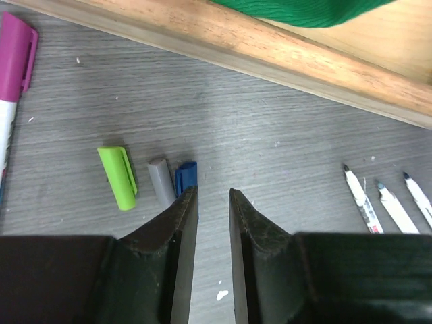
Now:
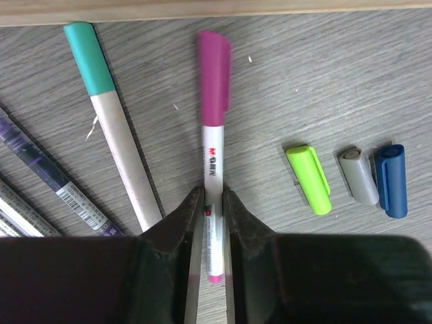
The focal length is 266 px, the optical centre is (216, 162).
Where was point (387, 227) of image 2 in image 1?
hidden
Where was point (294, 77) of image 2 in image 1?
[115, 87]
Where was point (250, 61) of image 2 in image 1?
[78, 62]
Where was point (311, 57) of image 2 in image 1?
[131, 74]
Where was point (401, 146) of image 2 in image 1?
[196, 163]
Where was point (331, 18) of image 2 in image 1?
[150, 50]
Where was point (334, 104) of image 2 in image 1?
[147, 118]
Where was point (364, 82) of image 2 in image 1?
[172, 106]
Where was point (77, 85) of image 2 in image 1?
out of view
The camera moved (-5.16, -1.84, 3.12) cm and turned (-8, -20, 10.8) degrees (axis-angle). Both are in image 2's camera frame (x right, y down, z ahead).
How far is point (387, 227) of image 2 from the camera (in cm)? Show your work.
Same point in image 1: hidden, so can't triangulate
Depth by eye ≈ 16.1 cm
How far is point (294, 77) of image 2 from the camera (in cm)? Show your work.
Same point in image 1: (115, 87)
Lens distortion: small
Corrected for the turn = (115, 87) rotated by (8, 20, -10.8) degrees = (195, 64)
Parallax in x = 195 - 294 = -99 px
Pixels from centre = 195 - 216 = -21 px
Depth = (focal length × move right - pixels from centre × move ahead) / parallax = (266 × (-5.16) - (-21) × 3.12) / (-99) = (-1372.56 - (-65.52)) / (-99) = -1307.04 / (-99) = 13.2 cm
